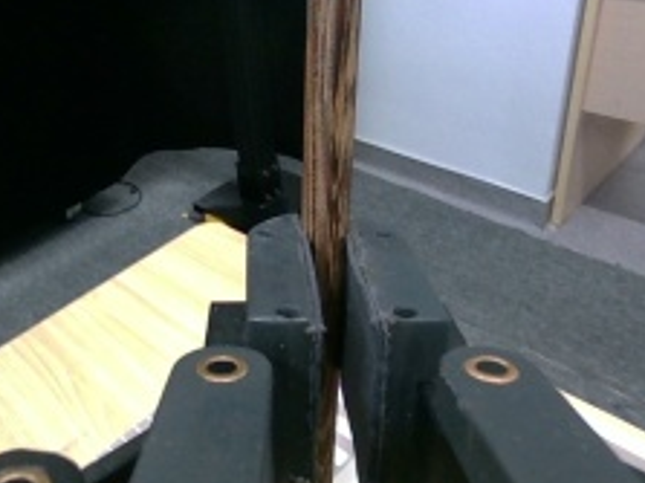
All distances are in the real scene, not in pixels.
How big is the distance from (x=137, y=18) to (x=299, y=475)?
164.6 centimetres

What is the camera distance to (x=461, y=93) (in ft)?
5.400

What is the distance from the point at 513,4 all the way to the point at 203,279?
113.0 cm

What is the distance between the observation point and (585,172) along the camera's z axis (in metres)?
1.667

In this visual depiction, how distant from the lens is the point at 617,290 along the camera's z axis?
1.449 metres

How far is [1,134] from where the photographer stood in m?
1.405

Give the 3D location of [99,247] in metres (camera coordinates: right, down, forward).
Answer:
(-0.612, 0.016, 1.676)

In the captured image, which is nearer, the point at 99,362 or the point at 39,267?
the point at 99,362

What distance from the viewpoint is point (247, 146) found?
1700mm

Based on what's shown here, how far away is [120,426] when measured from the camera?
48.6 cm

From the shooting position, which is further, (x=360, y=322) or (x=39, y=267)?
(x=39, y=267)

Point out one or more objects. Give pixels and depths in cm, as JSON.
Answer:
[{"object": "dark wooden chopstick", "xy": [328, 117], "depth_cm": 9.4}]

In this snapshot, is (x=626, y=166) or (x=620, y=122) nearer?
(x=620, y=122)

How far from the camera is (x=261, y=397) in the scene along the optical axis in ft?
0.217

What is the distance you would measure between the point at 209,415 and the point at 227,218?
1673mm

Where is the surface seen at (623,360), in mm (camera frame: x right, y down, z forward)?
(584, 232, 1286)

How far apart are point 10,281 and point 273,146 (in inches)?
30.95

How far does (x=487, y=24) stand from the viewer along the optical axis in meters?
1.503
